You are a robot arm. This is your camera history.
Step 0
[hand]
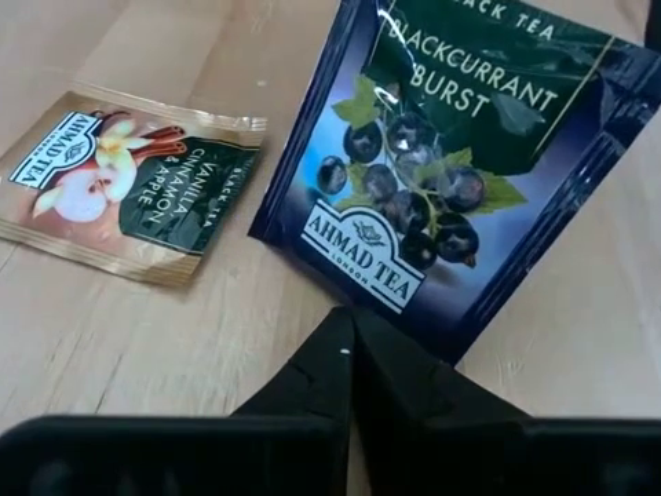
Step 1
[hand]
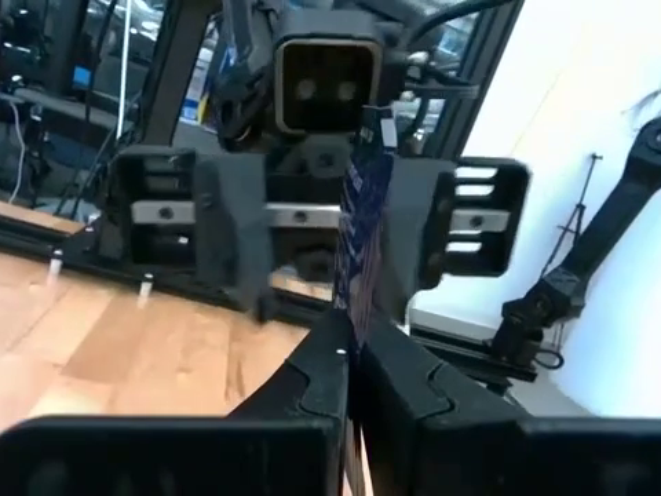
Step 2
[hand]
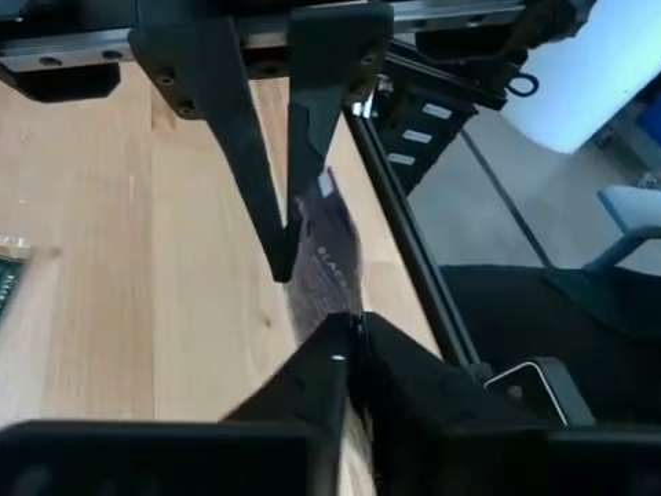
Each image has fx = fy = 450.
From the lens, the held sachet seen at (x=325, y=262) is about 11cm away.
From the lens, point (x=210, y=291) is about 26cm away.
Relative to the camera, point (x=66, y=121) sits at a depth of 29cm.
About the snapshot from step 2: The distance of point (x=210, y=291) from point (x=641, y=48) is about 295cm.
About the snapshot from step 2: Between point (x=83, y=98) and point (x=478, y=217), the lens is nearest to point (x=83, y=98).
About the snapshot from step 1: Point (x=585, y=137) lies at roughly 299cm from the camera.
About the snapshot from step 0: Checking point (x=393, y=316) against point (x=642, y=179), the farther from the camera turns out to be point (x=642, y=179).
